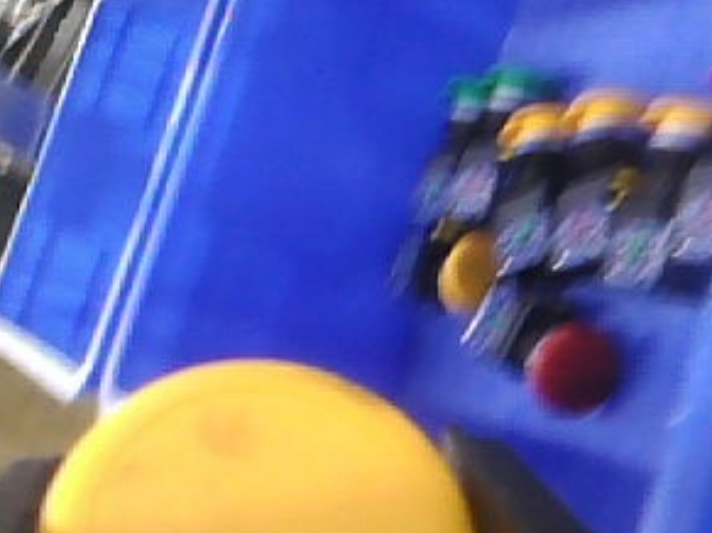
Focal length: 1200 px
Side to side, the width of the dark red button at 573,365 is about 1.5 inches.
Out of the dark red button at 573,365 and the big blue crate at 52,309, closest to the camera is the dark red button.
